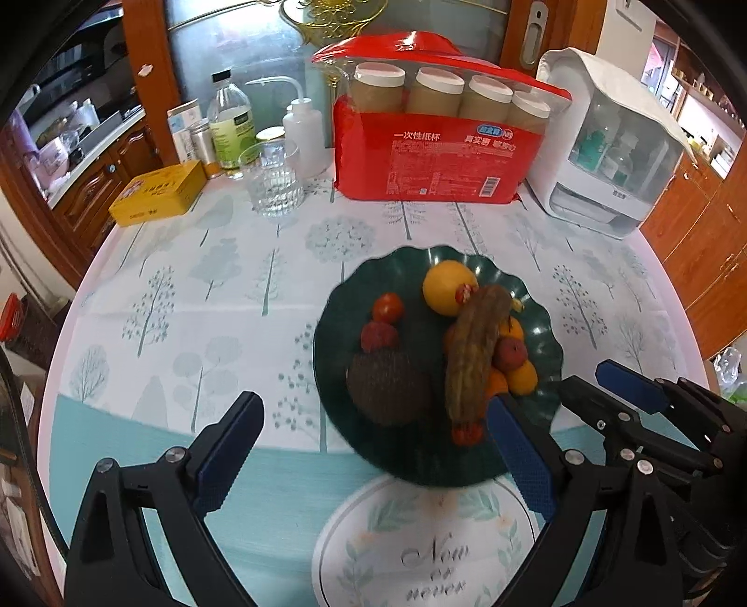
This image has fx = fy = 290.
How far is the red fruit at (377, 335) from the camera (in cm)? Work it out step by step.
Real span ≈ 3.2 cm
Endpoints: (360, 339), (396, 332)
Apparent span = √((396 − 360)² + (339 − 332)²) = 37 px
Distance = focal length × real span / apparent span = 290 × 3.2 / 37 = 25.1 cm
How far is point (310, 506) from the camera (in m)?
0.197
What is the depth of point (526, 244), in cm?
36.4
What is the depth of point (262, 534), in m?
0.179
